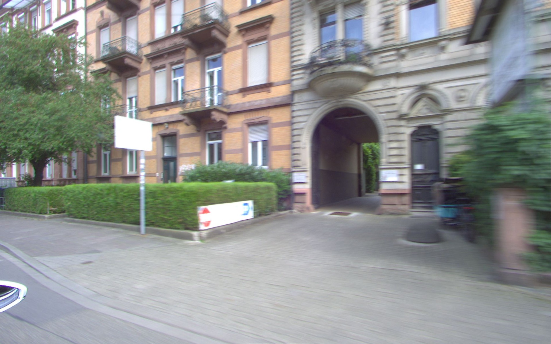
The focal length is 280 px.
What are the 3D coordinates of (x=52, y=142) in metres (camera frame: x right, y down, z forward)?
(-9.31, -1.39, 11.78)

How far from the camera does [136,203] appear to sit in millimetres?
7944

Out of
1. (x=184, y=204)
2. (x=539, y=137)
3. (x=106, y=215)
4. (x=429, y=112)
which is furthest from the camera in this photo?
(x=429, y=112)

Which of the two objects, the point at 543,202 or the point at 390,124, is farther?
the point at 390,124

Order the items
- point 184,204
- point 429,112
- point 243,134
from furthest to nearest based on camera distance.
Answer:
point 243,134, point 429,112, point 184,204

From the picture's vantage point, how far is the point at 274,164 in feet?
40.5

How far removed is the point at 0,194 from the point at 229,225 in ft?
49.7

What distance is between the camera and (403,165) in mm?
9912

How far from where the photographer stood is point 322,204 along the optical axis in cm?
1444

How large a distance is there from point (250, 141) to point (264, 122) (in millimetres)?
1138

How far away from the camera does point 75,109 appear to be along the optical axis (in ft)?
42.5

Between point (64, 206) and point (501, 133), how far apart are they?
559 inches

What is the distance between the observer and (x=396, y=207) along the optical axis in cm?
984

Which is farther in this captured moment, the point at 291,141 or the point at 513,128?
the point at 291,141

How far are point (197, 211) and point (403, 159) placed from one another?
7.25 metres

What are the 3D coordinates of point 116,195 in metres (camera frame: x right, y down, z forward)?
(-4.73, 0.51, 8.39)

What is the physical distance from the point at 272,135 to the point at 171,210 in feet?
20.7

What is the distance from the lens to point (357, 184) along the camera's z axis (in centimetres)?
2226

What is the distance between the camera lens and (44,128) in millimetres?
11559

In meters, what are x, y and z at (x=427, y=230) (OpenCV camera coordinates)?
(3.26, 1.11, 6.07)

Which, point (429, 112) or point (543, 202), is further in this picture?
point (429, 112)

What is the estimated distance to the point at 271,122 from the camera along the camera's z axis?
12433 millimetres

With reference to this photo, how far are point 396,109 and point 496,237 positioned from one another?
20.4ft
